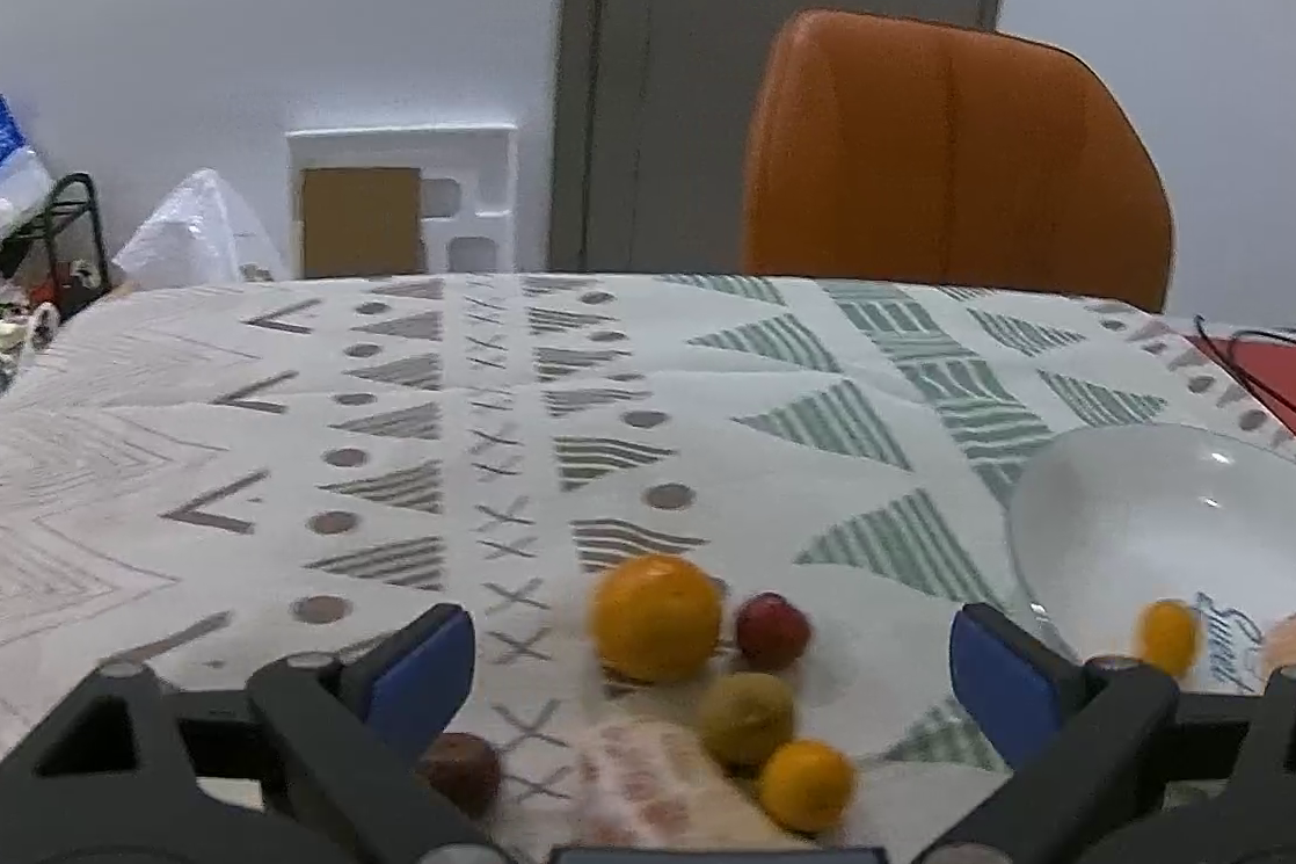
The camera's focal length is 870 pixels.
Can you estimate how far the small red fruit at (x=773, y=633) is from the white plate at (x=1121, y=518)?
Answer: About 166mm, straight-line.
Need the farther of the white plate and the small red fruit at (x=773, y=633) from the camera.
Answer: The white plate is deeper.
For my lab report, what is the width of the tiny orange fruit at (x=652, y=608)?
Answer: I'd put it at 39mm.
